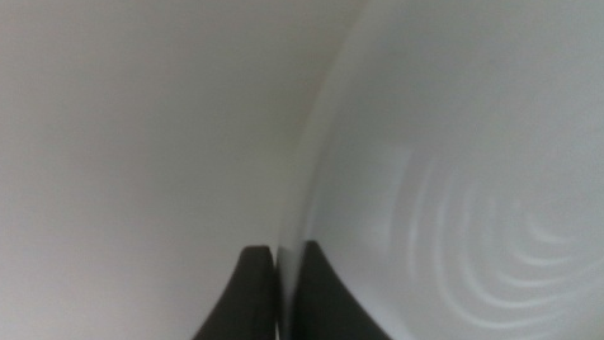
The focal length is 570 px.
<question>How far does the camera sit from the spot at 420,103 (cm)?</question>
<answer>13.5 cm</answer>
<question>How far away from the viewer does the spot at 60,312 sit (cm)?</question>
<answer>14.1 cm</answer>
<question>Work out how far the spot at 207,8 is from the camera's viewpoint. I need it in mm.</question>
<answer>119 mm</answer>
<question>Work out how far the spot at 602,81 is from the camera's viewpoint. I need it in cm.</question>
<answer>14.6 cm</answer>
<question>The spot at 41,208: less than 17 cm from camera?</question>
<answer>yes</answer>
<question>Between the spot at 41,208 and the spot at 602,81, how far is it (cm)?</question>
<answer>13.8 cm</answer>
